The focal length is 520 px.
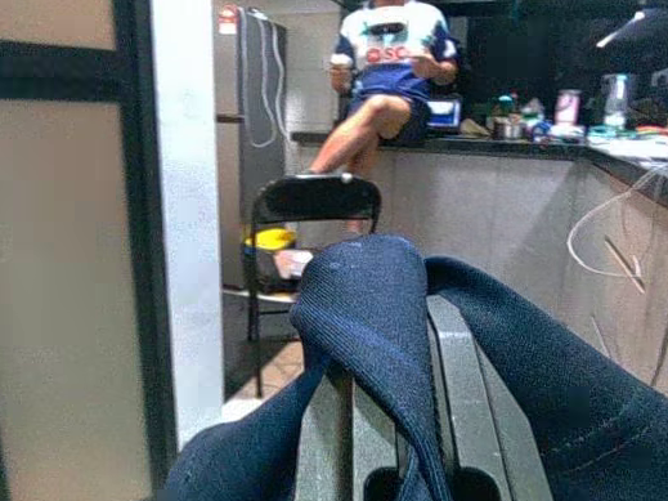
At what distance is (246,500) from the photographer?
0.318ft

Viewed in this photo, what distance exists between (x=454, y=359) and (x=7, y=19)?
3.303ft

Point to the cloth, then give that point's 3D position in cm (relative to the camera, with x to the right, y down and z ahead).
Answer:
[373,308], at (0.7, 0.9, 8.7)

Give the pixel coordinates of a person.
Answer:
(381,76)

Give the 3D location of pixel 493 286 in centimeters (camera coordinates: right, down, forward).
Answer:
(3.5, 0.8, 11.5)

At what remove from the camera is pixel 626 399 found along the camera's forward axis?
100 mm

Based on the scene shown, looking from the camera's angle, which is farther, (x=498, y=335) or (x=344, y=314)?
(x=498, y=335)

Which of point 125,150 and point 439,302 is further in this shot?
point 125,150

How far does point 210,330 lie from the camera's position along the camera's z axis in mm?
1314

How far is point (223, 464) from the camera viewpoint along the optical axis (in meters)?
0.10

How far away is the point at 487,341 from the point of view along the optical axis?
10.6cm

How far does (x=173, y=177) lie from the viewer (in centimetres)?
109.7

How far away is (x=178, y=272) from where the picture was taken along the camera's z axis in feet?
3.80

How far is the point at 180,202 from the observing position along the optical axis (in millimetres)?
1133

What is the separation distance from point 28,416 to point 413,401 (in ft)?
3.72

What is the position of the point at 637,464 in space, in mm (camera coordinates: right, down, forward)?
(56, 40, 97)

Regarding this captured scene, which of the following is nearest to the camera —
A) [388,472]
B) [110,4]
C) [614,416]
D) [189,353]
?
[388,472]

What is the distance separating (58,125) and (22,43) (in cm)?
14.0
